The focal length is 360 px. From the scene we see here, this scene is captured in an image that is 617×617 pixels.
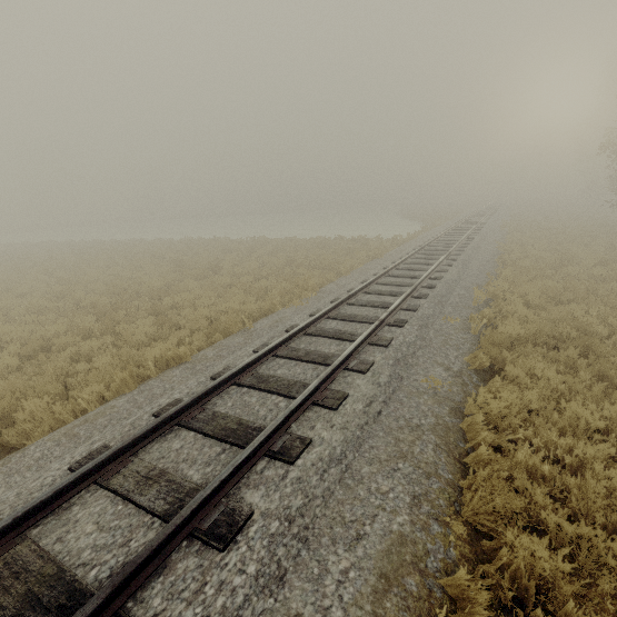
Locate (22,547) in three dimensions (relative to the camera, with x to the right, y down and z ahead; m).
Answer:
(-2.70, 2.27, 3.39)

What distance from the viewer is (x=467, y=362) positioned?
688 cm

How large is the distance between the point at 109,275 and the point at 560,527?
65.0 feet

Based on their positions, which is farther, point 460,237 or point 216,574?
point 460,237

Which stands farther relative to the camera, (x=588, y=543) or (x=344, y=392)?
(x=344, y=392)

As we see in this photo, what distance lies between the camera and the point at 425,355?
7165mm

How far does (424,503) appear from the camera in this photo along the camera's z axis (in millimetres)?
3855

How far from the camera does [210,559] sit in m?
3.18

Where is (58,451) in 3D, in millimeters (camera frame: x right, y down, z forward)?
(-3494, 2012, 5033)

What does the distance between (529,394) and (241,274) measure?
1292 cm

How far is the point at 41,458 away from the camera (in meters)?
4.92

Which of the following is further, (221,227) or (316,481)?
(221,227)

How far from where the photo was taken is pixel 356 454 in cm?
454

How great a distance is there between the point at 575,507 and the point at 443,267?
37.4 feet

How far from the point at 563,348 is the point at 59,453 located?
9.64 m

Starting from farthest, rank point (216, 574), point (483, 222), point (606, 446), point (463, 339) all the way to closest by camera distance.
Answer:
point (483, 222) > point (463, 339) > point (606, 446) > point (216, 574)

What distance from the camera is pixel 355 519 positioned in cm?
363

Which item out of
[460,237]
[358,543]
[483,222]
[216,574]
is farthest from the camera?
[483,222]

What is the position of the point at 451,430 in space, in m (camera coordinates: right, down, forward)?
(2.08, 1.77, 5.04)
